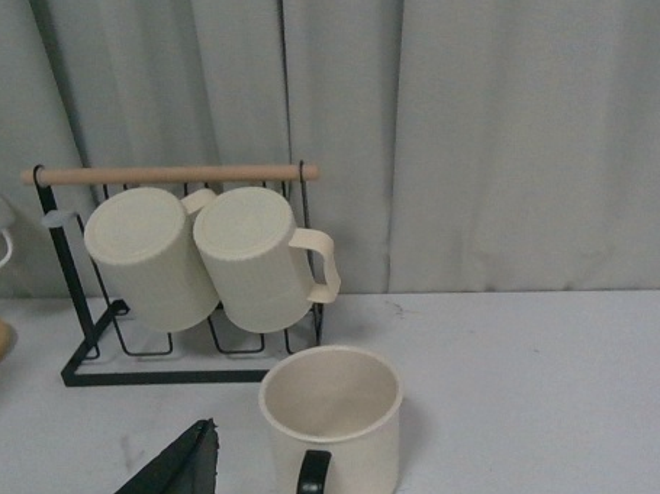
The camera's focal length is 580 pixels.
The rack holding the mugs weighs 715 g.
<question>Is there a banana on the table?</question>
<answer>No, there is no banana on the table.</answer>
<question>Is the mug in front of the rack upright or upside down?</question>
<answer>Upright</answer>
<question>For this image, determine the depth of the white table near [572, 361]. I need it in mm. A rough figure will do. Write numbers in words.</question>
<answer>five hundred fifteen millimetres</answer>
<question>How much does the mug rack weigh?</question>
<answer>715 g</answer>
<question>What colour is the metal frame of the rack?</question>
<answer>Black</answer>
